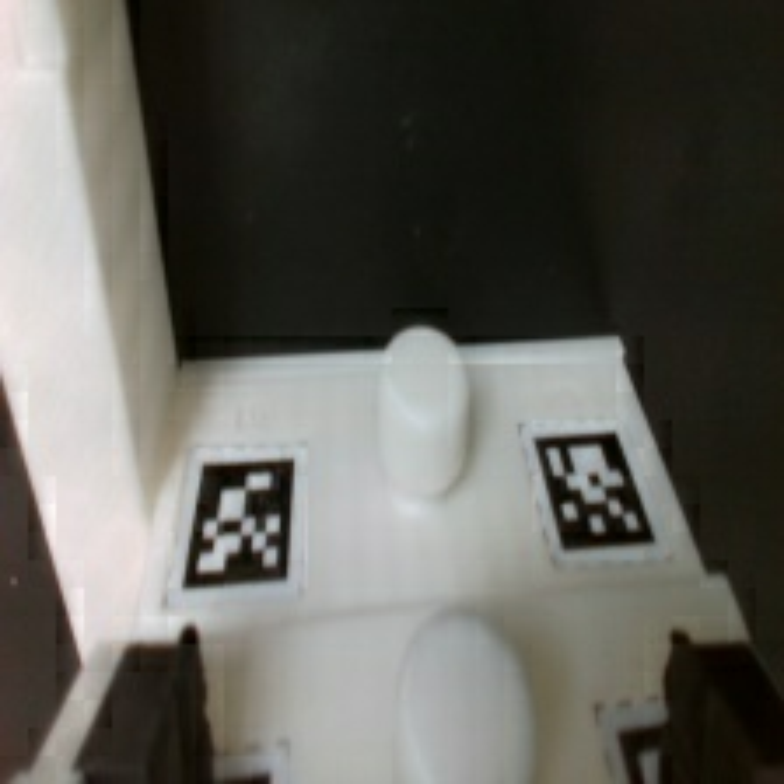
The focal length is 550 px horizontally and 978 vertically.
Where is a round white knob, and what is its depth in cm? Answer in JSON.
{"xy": [421, 397], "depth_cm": 10.9}
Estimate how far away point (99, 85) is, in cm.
9.6
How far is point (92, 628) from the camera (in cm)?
12.4
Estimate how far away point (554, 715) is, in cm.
8.6
